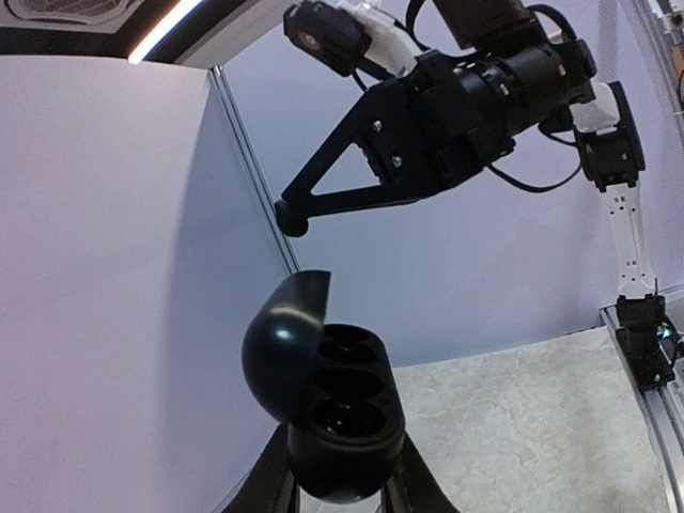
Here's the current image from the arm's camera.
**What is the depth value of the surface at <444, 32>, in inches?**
26.2

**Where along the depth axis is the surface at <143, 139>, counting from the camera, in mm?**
680

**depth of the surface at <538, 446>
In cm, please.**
44.3

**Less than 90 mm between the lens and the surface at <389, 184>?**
No

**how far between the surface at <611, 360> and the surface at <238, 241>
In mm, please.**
854

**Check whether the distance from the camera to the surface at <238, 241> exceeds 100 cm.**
No

